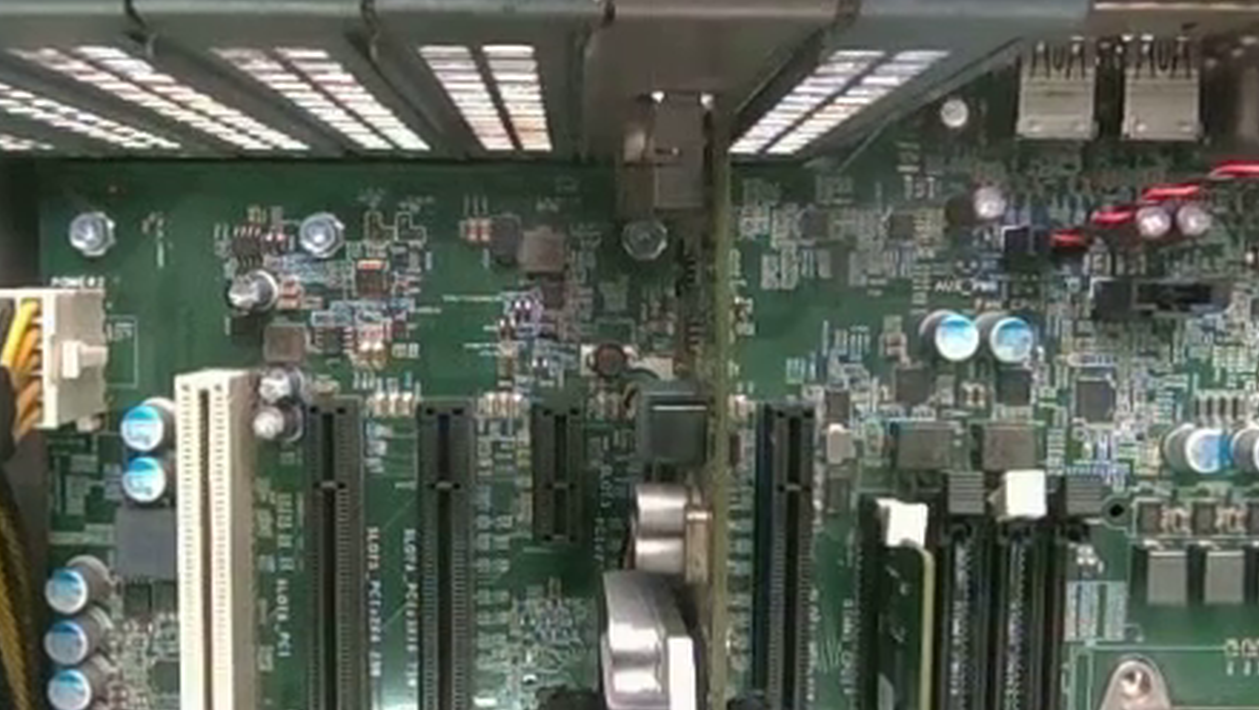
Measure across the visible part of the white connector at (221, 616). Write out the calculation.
Real size ≈ 1.3 cm
Edge pixels: (177, 617), (252, 616)
Apparent size = √((252 − 177)² + (617 − 616)²) = 75 px
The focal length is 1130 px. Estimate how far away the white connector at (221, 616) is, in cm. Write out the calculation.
Depth = focal length × real size ÷ apparent size = 1130 × 1.3 ÷ 75 = 19.6 cm
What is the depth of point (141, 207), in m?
0.20
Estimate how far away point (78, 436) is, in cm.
20.6
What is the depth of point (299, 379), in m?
0.20
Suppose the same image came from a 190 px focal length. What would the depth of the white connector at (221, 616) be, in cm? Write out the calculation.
Depth = focal length × real size ÷ apparent size = 190 × 1.3 ÷ 75 = 3.3 cm
